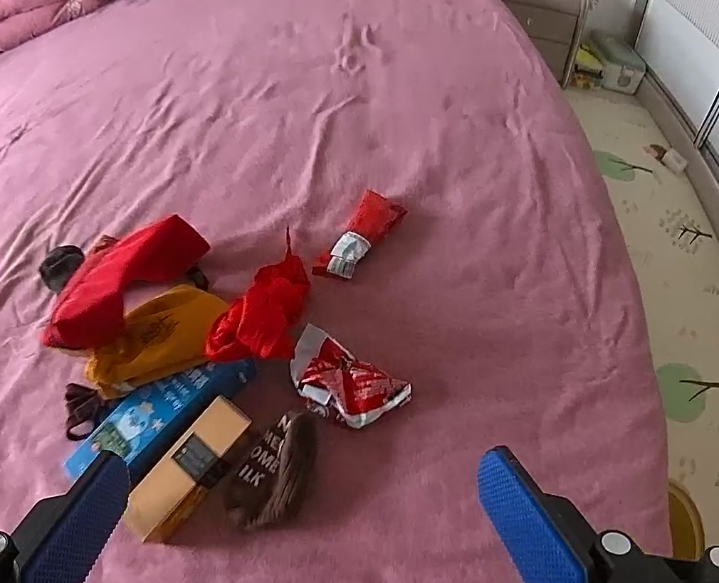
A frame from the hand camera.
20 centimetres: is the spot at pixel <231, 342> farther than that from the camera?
yes
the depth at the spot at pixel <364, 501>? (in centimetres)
29.7
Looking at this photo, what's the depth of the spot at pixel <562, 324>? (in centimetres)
37.8
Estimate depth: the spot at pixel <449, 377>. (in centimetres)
35.1
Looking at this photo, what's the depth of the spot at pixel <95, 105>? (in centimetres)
61.2
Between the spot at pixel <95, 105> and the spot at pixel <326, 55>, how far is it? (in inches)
15.9
